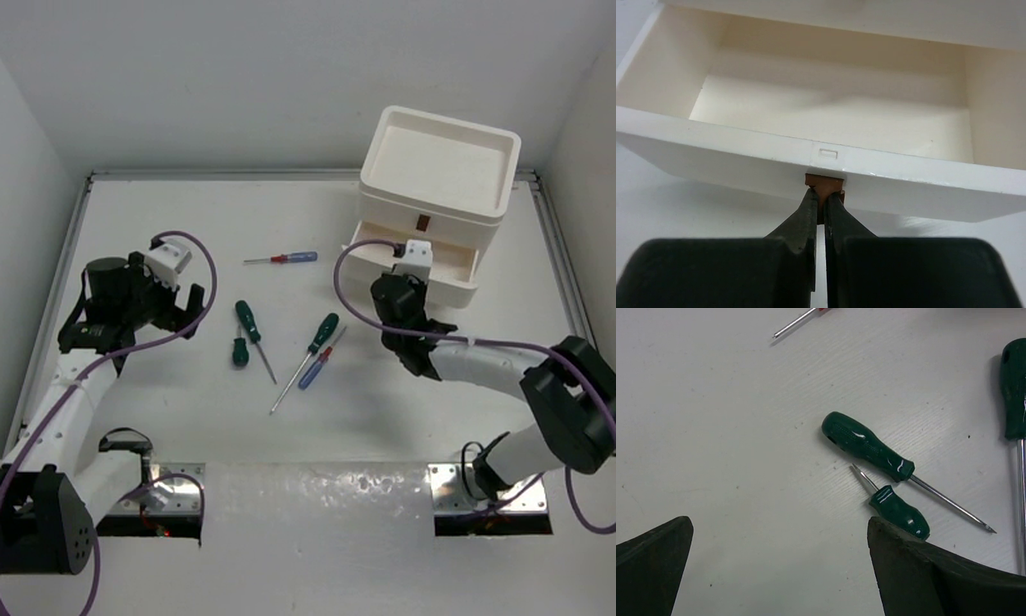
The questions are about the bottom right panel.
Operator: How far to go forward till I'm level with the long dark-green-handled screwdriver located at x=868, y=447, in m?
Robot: 0.120 metres
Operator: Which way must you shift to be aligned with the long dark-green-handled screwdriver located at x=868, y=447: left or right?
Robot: right
